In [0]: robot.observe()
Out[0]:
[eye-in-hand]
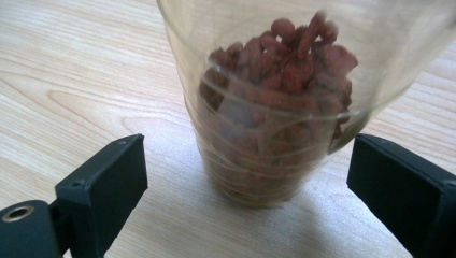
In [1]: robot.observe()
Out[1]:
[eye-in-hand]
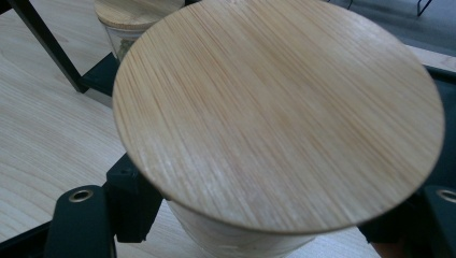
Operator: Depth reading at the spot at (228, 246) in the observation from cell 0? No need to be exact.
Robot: 4 inches.
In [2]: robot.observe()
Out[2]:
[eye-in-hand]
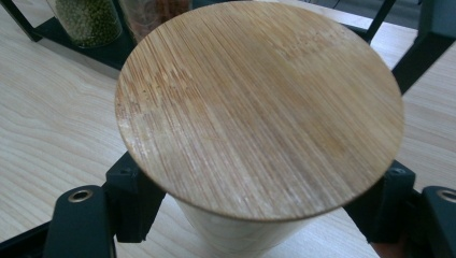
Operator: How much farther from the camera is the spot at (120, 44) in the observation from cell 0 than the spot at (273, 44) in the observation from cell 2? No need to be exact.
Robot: 4 inches.
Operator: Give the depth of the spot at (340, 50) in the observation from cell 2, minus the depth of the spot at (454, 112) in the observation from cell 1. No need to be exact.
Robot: -6 inches.
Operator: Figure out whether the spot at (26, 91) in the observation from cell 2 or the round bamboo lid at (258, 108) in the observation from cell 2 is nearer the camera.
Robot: The round bamboo lid at (258, 108) in the observation from cell 2.
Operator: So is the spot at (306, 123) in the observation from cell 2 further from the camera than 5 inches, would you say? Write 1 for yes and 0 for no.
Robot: 0
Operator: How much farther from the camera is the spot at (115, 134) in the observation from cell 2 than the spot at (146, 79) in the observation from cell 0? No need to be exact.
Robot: 3 inches.
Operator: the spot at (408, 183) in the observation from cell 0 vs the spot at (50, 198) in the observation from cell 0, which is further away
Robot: The spot at (50, 198) in the observation from cell 0.
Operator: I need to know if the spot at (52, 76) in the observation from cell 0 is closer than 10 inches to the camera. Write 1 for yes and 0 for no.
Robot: 1
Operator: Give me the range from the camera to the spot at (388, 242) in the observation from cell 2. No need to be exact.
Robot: 3 inches.
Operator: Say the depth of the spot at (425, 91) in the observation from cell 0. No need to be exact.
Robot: 6 inches.
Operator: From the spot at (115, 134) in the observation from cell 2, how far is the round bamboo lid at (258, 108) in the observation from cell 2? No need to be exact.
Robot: 8 inches.
